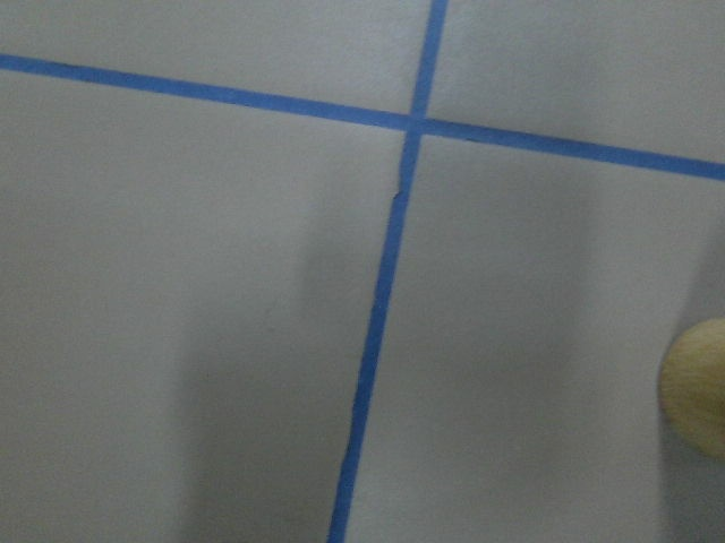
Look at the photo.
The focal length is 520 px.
Question: Tell me the distance from the viewpoint to pixel (348,387). Measure in m. Reply in plain English.
Answer: Close to 0.313 m.

Question: Tell me the distance from the viewpoint to pixel (246,459). Measure in m. Reply in plain English.
Answer: Close to 0.314 m.

Question: Tell me the distance from the viewpoint to pixel (564,499). Measure in m. Reply in plain English.
Answer: Close to 0.302 m.

Question: Tell me the distance from the viewpoint to pixel (650,62). Measure in m. Reply in plain English.
Answer: Close to 0.315 m.

Question: Tell me the distance from the viewpoint to pixel (189,315). Measure in m. Reply in plain English.
Answer: Close to 0.321 m.

